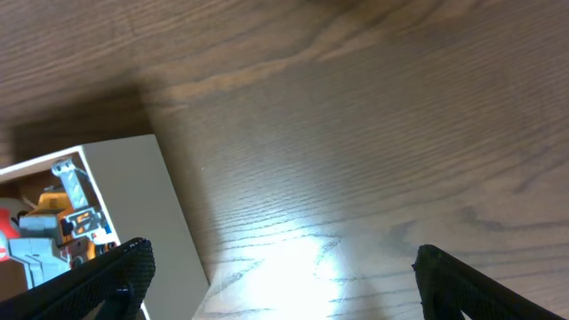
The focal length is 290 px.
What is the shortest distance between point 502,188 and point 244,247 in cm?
27.0

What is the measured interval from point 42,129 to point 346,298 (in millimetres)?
388

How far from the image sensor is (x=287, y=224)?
1.016 ft

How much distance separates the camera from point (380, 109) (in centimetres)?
28.1

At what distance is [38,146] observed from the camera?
32.5cm

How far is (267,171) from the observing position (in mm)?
303

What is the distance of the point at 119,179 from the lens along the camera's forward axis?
24.1cm

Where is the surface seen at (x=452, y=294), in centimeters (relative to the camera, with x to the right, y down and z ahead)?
(4.5, 3.6, 7.6)

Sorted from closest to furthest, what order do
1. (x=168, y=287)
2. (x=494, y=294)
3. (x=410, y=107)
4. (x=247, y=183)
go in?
(x=494, y=294)
(x=168, y=287)
(x=410, y=107)
(x=247, y=183)

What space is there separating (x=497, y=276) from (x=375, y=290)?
124 millimetres

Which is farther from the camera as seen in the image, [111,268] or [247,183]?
[247,183]

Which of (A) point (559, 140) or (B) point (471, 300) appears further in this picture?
(A) point (559, 140)

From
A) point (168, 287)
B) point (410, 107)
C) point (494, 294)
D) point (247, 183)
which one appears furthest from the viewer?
point (247, 183)

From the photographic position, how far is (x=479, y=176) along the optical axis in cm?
28.1

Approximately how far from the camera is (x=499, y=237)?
0.946 ft

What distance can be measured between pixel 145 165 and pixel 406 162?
258 millimetres

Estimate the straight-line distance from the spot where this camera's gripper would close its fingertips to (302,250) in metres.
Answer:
0.228

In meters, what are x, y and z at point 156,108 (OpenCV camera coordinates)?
(-0.133, -0.054, 0.304)

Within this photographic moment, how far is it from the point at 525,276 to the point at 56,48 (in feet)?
1.785

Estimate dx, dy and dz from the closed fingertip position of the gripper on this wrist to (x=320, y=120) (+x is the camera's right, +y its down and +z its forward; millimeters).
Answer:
(39, -73, 194)

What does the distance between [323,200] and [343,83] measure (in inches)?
4.73

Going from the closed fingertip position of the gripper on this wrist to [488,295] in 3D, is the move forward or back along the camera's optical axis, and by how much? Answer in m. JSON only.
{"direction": "back", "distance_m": 0.032}

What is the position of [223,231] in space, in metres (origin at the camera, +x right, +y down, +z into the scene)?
(-0.064, 0.080, 0.318)

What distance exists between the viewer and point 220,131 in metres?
0.301

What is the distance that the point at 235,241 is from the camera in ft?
1.046

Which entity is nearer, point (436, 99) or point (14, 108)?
point (436, 99)

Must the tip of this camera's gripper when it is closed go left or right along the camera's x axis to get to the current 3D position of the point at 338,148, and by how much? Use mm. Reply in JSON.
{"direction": "right", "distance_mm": 57}
